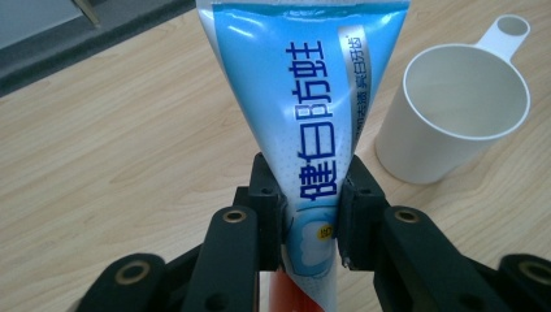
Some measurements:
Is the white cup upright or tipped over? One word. Upright
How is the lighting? Fairly even, slightly dim
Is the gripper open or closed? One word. Closed
Please tell me whether the spot at [532, 193] or the toothpaste tube at pixel [306, 98] is farther from the camera. The spot at [532, 193]
Could you check which is nearer to the camera, the cup at pixel [454, 111] or the spot at [417, 222]? The spot at [417, 222]
Estimate the real-world distance between the spot at [83, 212] and the cup at pixel [454, 111]. Measure in centimetres. 35.0 cm
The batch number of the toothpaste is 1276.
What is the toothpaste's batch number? 1276
